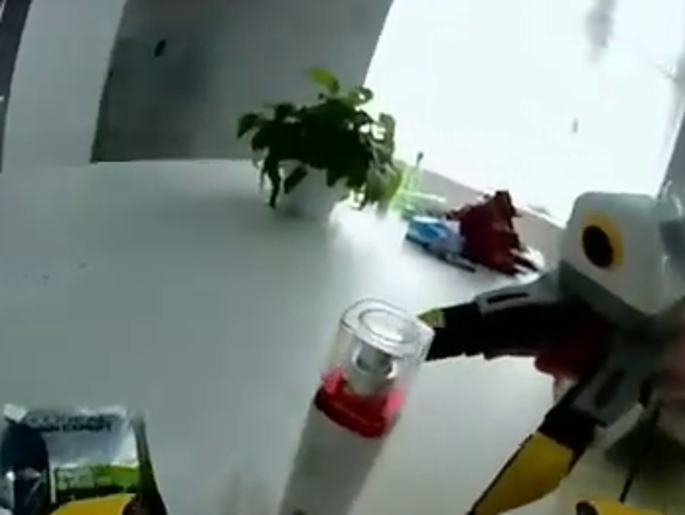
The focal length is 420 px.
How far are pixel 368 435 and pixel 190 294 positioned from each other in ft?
1.235

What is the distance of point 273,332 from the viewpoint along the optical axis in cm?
46.7

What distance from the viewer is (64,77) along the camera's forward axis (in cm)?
207.9

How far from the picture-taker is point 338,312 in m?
0.562

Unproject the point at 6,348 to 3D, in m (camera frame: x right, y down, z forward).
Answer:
(-0.317, 0.070, 0.291)

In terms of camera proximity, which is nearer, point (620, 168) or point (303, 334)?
point (303, 334)

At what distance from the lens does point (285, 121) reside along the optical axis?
3.000ft

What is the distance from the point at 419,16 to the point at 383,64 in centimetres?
38.9

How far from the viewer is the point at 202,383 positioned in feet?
1.141

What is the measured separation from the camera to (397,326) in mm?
185

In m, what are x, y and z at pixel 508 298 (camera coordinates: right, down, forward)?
(0.102, 0.024, 0.243)

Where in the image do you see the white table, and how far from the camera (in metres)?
(16, 281), 0.393 metres

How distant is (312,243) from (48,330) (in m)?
0.540

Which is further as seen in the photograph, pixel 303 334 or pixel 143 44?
pixel 143 44

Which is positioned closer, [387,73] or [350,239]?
[350,239]

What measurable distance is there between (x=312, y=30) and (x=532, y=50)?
135.5 cm

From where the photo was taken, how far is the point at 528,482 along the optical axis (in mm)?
150

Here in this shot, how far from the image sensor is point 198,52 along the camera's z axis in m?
2.769
